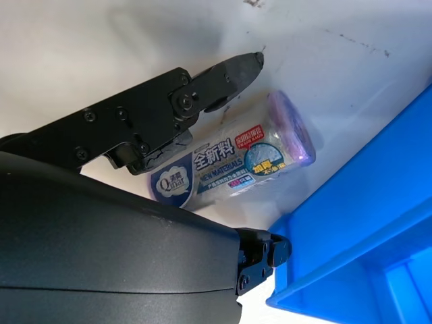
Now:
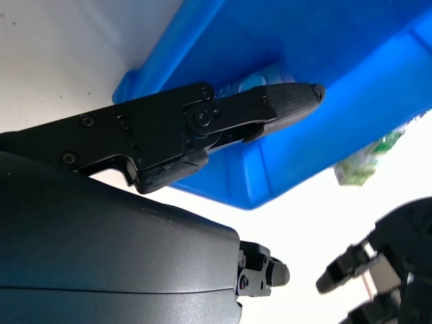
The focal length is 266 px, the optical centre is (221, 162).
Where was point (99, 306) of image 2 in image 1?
on the gripper
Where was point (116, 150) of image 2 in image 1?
on the gripper
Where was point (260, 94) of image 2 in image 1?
on the gripper
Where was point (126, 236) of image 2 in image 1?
on the gripper
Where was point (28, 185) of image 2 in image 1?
on the gripper
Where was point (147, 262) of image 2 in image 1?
on the gripper
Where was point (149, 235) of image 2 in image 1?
on the gripper
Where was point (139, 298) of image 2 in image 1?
on the gripper
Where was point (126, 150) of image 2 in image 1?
on the gripper
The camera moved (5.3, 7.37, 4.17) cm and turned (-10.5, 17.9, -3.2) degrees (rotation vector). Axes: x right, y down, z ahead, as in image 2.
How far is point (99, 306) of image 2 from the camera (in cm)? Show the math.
Match in image 1: it moves with the camera, so can't triangulate
Depth by eye: about 5.7 cm
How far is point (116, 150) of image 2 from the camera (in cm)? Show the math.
Match in image 1: it moves with the camera, so can't triangulate
Depth by eye: about 7.7 cm
